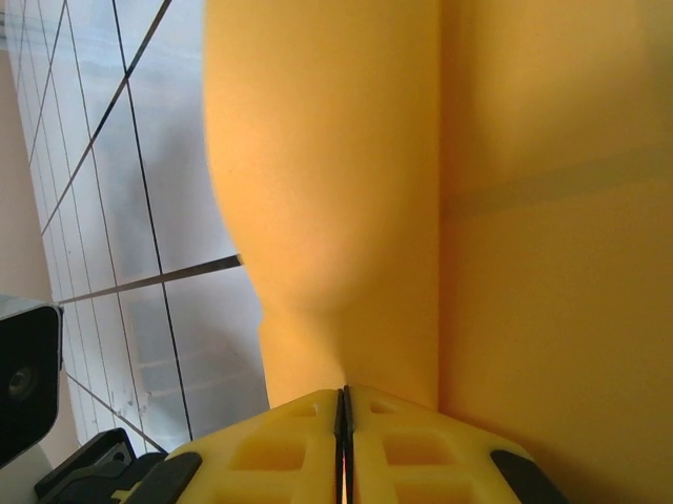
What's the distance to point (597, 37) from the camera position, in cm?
5.3cm
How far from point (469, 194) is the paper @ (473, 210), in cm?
0.3cm
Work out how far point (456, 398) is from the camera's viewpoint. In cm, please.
7.9cm
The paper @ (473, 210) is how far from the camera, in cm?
7.0cm
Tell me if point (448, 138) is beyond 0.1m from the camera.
no
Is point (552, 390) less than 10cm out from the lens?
yes
